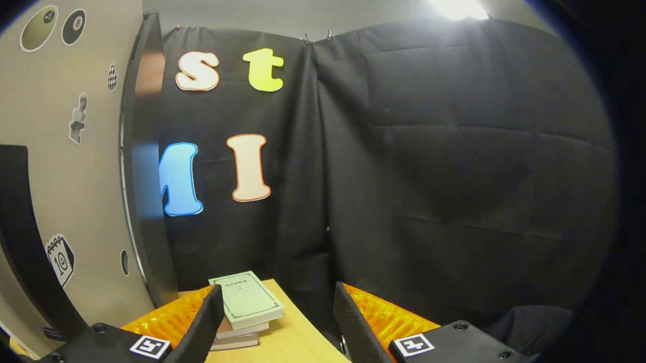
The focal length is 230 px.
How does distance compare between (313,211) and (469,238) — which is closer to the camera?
(469,238)

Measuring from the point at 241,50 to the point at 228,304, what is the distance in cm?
118.8

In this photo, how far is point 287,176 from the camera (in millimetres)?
988

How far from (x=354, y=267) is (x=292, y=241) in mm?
308

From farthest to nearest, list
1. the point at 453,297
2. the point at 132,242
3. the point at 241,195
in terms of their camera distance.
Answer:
the point at 241,195 > the point at 453,297 > the point at 132,242

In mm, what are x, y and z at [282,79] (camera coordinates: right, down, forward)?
(-174, -567, 999)

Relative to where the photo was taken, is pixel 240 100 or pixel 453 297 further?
pixel 240 100

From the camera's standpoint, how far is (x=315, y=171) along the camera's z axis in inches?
39.22

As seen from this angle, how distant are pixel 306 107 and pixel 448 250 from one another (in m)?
0.88

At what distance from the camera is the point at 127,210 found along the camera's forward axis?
0.27 m

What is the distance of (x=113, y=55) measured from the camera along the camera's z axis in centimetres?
17.2

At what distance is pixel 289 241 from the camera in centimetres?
98.4

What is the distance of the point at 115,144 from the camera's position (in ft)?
0.77

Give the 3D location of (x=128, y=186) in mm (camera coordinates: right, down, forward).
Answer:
(-305, 3, 266)

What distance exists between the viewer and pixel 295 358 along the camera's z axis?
421 mm

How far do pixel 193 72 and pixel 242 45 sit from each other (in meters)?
0.32

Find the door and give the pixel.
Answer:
(34, 146)

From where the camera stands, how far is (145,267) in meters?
0.28
